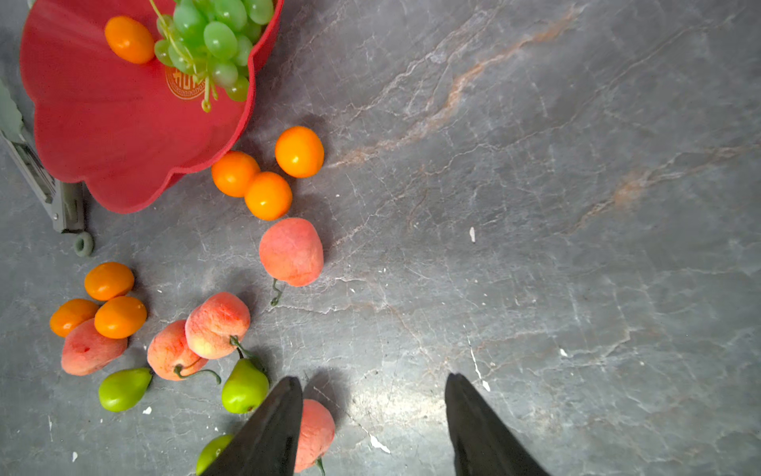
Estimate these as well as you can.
How far into the scene is the peach @ (319, 428), counting from the camera? (in mm) Roughly is fine. Answer: 171 mm.
The peach @ (319, 428): left or right of the hand? Answer: Left.
For the hand to aim right at the peach @ (319, 428), up or down according to its camera? Answer: Down.
